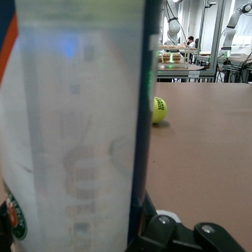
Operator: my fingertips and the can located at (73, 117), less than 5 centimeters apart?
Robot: no
